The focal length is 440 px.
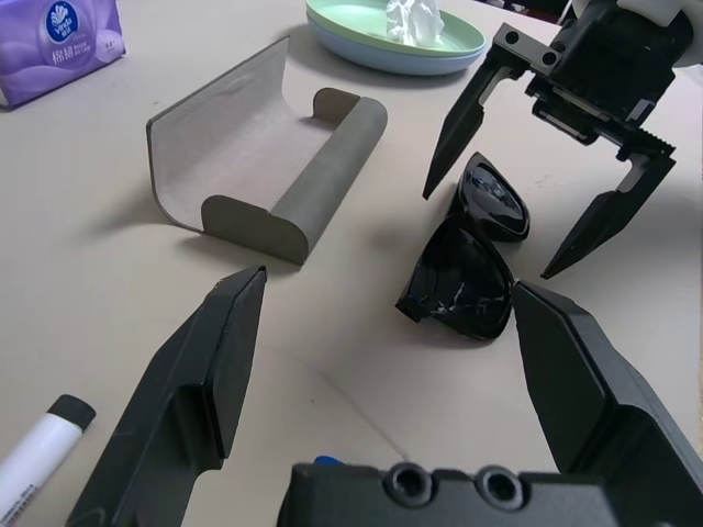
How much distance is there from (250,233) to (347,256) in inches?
2.05

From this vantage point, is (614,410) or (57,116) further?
(57,116)

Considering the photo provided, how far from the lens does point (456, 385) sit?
18.6 cm

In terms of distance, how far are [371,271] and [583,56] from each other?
0.137 metres

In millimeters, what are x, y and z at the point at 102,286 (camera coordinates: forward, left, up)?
(194, 113, -9)

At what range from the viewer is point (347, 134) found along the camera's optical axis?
0.270 m

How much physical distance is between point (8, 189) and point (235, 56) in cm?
24.1

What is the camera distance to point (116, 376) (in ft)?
0.544

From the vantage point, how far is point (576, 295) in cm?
23.7

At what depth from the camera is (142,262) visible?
208mm

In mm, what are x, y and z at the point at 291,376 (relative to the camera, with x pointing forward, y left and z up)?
(177, 24, -45)

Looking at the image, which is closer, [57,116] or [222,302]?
[222,302]

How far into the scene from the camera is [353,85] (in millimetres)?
389

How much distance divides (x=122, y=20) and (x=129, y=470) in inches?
19.19

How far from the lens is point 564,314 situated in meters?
0.100

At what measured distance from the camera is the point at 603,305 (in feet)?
0.769

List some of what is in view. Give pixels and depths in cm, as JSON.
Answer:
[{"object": "white marker", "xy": [40, 450], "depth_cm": 13.2}]

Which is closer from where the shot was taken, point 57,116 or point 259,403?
point 259,403
